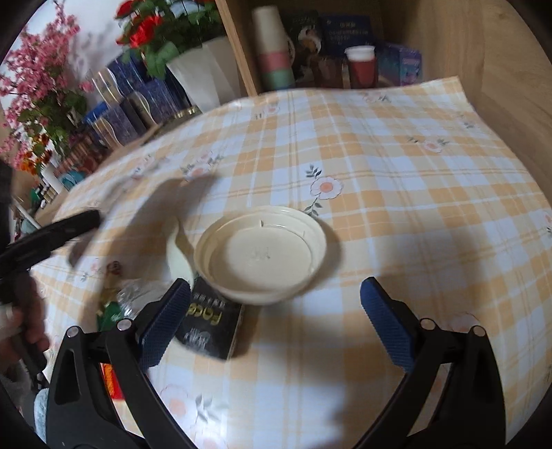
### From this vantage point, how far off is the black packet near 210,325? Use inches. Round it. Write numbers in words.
five inches

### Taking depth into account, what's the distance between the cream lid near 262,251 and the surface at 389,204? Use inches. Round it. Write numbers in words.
five inches

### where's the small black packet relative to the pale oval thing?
It's next to the pale oval thing, on the side nearer the camera.

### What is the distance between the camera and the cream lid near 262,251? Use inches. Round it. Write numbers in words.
seven inches

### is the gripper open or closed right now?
The gripper is open, with a wide gap between its two black fingers.

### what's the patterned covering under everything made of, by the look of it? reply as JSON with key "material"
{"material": "fabric"}

